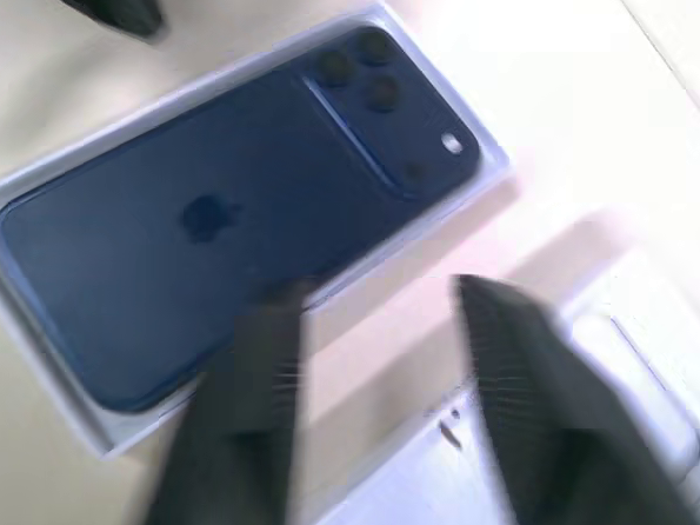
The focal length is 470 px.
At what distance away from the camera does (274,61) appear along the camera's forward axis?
179 millimetres

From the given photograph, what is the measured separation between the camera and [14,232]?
0.435ft

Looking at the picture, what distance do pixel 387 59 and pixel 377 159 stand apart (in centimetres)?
4.3

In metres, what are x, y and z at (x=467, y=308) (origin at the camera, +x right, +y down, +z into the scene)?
(0.024, 0.009, 0.095)

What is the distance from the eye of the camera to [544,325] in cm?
7.6

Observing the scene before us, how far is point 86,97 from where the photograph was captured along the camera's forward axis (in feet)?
0.542

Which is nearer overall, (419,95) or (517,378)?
(517,378)

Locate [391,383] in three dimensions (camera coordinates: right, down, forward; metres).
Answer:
(0.014, 0.041, 0.158)

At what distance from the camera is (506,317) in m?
0.078

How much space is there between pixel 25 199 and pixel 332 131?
10.1 cm

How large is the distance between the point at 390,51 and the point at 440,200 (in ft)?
0.210

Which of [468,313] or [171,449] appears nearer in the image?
[171,449]

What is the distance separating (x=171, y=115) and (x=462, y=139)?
109 mm

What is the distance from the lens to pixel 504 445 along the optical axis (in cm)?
7.4

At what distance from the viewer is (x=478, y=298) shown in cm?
8.9

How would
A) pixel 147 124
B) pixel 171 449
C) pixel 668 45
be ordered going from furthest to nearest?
pixel 668 45 → pixel 147 124 → pixel 171 449

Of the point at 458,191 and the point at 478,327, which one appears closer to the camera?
the point at 478,327

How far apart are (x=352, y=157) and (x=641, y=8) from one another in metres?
0.209

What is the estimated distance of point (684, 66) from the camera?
24.8cm

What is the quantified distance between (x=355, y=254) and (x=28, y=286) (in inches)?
3.86

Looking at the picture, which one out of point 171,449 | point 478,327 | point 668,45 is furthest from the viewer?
point 668,45

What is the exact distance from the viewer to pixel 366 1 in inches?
8.20

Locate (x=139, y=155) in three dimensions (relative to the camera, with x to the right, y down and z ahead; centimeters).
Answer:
(-6.9, -3.5, 14.9)
